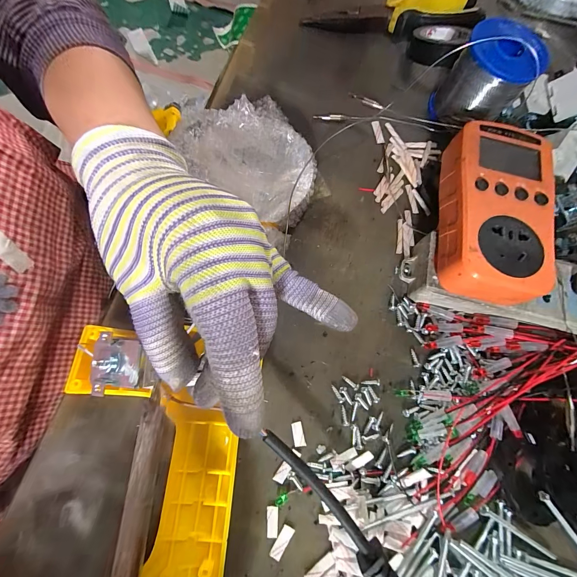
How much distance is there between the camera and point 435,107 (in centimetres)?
28.7

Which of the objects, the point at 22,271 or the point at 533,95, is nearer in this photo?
the point at 22,271

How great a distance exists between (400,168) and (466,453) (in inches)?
9.41

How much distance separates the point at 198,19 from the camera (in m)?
1.252

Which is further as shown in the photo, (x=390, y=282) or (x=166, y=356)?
(x=390, y=282)

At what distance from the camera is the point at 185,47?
4.059ft

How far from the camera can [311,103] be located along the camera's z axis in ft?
0.923

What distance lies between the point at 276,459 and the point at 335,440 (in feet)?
0.143

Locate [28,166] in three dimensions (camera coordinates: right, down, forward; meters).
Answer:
(-0.154, -0.073, 0.172)

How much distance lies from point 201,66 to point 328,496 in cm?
155.1

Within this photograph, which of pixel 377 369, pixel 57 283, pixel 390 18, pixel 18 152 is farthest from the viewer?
pixel 390 18

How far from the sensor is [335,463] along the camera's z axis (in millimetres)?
201

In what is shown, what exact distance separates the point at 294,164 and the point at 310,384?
0.567 feet

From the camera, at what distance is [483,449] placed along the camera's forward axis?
0.671 feet

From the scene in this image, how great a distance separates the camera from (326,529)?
7.53 inches

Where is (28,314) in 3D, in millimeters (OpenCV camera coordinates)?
(-155, 15, 172)

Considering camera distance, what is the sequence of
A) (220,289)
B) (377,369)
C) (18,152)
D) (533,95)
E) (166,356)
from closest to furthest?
(220,289), (166,356), (18,152), (377,369), (533,95)

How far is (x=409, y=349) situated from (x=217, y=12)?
5.516 ft

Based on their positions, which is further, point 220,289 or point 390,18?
point 390,18

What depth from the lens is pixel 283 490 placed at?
19.5cm

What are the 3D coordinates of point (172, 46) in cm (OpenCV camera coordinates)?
(-49.9, -104.0, 124.3)

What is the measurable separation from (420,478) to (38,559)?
0.249 metres

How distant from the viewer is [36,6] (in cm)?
17.1
